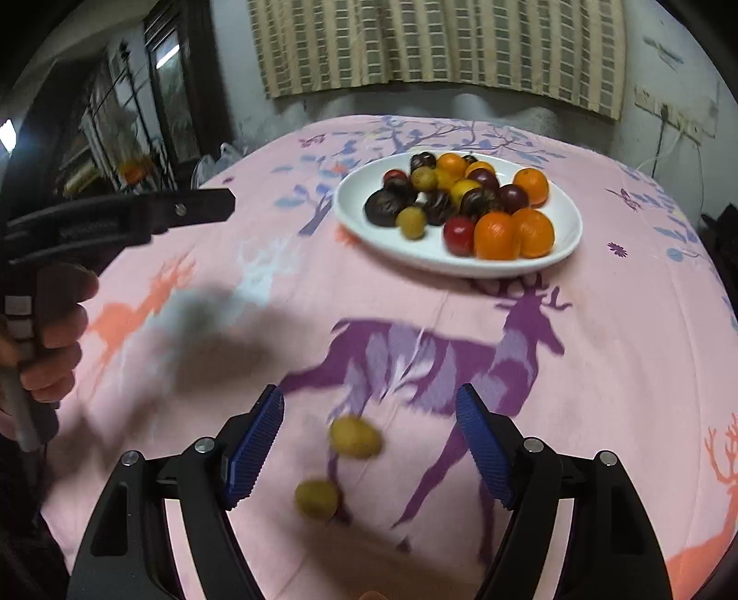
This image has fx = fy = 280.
(1) Estimate how far from the lens pixel (443, 314) is. No need to be exact. Say it as you would aloud.
Solution: twenty centimetres
(2) Estimate how far from the lens pixel (538, 401) is. No need to be exact. Say it as you would aloud.
Solution: fourteen centimetres
(3) Estimate how far from the lens pixel (275, 299) is. No need to be exact. Say it as you would aloud.
Solution: twenty-three centimetres
(4) Estimate how far from the lens pixel (258, 357) is. No need to be exact. Say it as you would aloud.
Solution: nineteen centimetres
(5) Estimate how far from the lens pixel (252, 147) is. No need to be exact. Say it as you would aloud.
Solution: one hundred seven centimetres
(6) Estimate how far from the lens pixel (476, 105) is. No need to be exact. Say it as you would aloud.
Solution: seventy-six centimetres
(7) Does pixel (242, 333) fall at a range of less than 50 centimetres from the camera? Reply YES or NO.
Solution: YES
